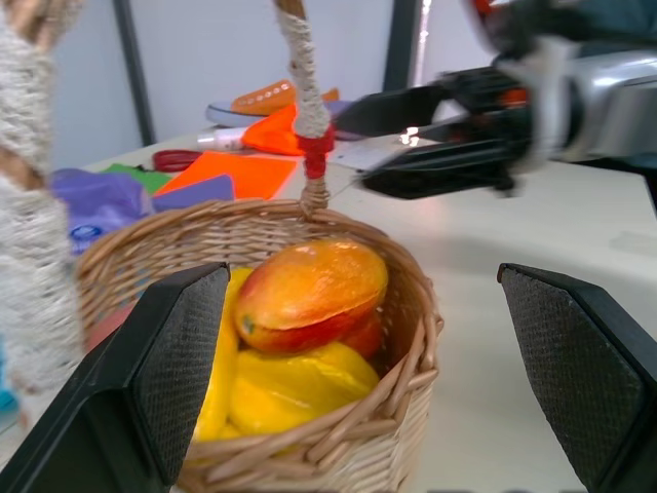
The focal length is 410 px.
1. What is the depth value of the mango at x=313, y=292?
20.9 cm
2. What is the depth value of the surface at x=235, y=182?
56.2 cm
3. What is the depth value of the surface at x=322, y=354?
20.6 cm
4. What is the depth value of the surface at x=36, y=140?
9.4 cm
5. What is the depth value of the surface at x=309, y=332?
20.2 cm
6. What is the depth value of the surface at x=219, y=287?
9.7 cm
